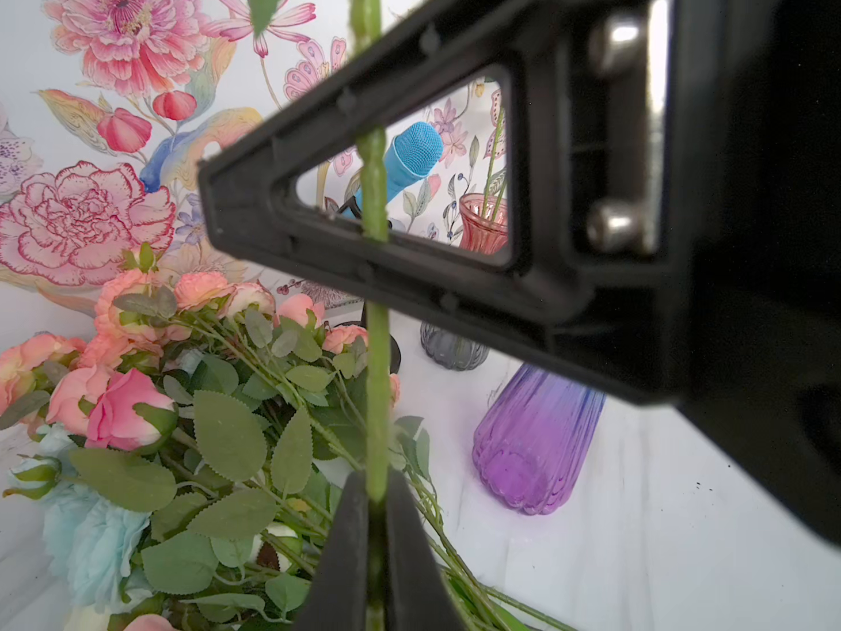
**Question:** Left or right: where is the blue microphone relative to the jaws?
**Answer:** right

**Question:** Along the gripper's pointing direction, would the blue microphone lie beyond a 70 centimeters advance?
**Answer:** no

